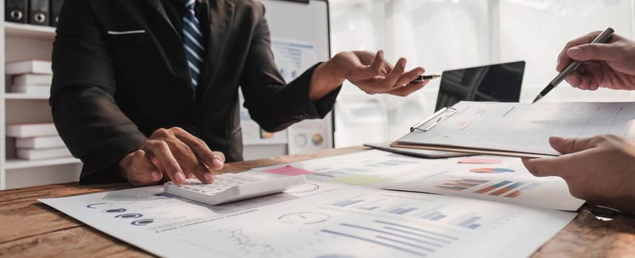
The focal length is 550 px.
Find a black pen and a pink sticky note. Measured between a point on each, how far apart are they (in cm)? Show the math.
Black pen: pixel (572, 65), depth ≈ 67.3 cm
Pink sticky note: pixel (289, 171), depth ≈ 70.9 cm
Difference across the image ≈ 37.0 cm
Depth difference = 70.9 - 67.3 = 3.6 cm
Straight-line distance = sqrt(difference across the image^2 + depth difference^2) = sqrt(37.0^2 + 3.6^2) = 37.2 cm
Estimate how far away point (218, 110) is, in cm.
97.7
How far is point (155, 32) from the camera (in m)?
0.911
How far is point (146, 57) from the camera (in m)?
0.896
